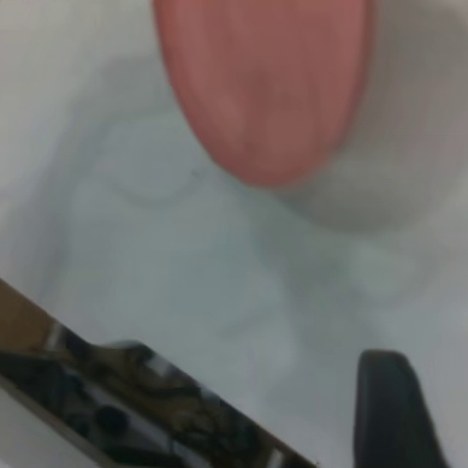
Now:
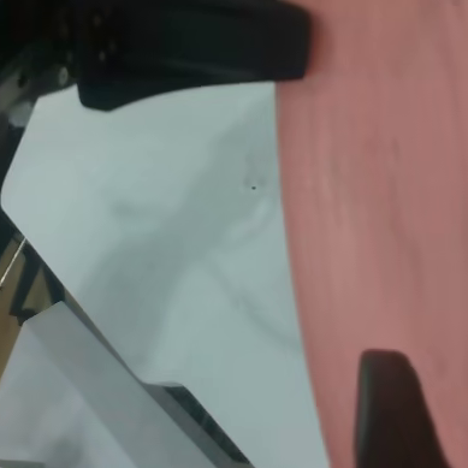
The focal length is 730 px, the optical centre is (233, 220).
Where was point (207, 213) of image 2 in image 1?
[152, 200]
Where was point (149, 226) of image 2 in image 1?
[91, 215]
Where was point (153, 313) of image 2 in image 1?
[100, 287]
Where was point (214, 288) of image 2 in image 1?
[164, 260]
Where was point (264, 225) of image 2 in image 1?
[209, 206]
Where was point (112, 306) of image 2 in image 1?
[53, 286]
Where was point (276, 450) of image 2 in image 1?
[232, 379]
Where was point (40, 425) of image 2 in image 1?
out of view
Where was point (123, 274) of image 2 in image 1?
[64, 258]
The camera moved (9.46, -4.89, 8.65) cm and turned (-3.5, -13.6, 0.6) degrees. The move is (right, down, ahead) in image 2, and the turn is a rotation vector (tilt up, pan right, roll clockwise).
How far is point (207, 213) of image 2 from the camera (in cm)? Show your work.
Same point in image 1: (152, 200)
Lens distortion: small
With the camera's turn undone = (152, 200) rotated by (3.5, 13.6, -0.6) degrees = (326, 155)
Disparity in x = 326 - 207 = 119 px
Pixels from centre = 326 - 233 = 93 px
Depth = (focal length · move right - pixels from centre · move ahead) / disparity = (730 · 9.46 - 93 · 8.65) / 119 = (6905.8 - 804.45) / 119 = 6101.35 / 119 = 51.3 cm
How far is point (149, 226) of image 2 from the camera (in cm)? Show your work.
Same point in image 1: (91, 215)
Lens distortion: small
With the camera's turn undone = (91, 215) rotated by (3.5, 13.6, -0.6) degrees = (266, 171)
Disparity in x = 266 - 149 = 117 px
Pixels from centre = 266 - 233 = 33 px
Depth = (focal length · move right - pixels from centre · move ahead) / disparity = (730 · 9.46 - 33 · 8.65) / 117 = (6905.8 - 285.45) / 117 = 6620.35 / 117 = 56.6 cm
